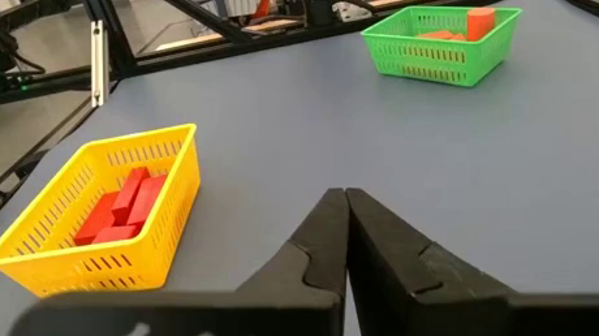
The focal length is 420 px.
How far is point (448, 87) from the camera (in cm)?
45.5
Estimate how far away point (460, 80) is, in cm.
44.4
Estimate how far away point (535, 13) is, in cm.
59.9
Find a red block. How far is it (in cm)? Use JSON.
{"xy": [102, 212], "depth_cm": 35.5}
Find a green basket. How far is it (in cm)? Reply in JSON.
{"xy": [455, 63], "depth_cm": 43.7}
